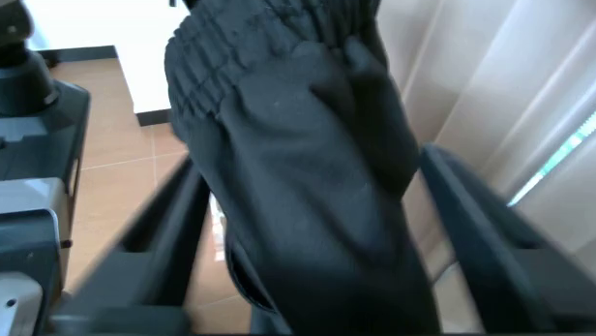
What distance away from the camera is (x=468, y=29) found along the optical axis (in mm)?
577

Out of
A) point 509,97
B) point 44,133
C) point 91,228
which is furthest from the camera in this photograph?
point 91,228

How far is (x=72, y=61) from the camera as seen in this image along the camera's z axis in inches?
74.68

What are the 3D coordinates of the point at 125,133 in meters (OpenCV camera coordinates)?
(-0.862, -0.174, 1.538)

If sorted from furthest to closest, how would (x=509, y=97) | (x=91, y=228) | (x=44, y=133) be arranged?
(x=91, y=228)
(x=509, y=97)
(x=44, y=133)

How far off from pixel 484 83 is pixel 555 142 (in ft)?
0.51

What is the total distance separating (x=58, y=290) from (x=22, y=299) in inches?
1.91

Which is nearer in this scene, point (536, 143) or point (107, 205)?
point (536, 143)

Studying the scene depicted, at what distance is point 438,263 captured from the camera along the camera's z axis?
88.9 centimetres

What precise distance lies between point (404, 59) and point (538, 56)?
1.003ft

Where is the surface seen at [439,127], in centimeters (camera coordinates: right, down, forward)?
(33.5, -9.6, 73.3)

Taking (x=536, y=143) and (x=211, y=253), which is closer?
(x=536, y=143)

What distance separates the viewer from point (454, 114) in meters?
0.68

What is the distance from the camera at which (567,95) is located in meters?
0.47

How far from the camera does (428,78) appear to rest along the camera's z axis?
0.71 meters

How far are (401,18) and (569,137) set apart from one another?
0.41 m

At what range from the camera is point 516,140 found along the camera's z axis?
1.855 feet

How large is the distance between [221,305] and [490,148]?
93.4 cm

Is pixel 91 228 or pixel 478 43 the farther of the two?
pixel 91 228

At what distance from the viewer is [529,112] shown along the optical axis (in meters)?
0.53

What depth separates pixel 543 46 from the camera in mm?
470

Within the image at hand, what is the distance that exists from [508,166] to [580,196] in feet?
0.40

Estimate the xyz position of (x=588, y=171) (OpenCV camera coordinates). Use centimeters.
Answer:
(45.4, 0.6, 48.0)
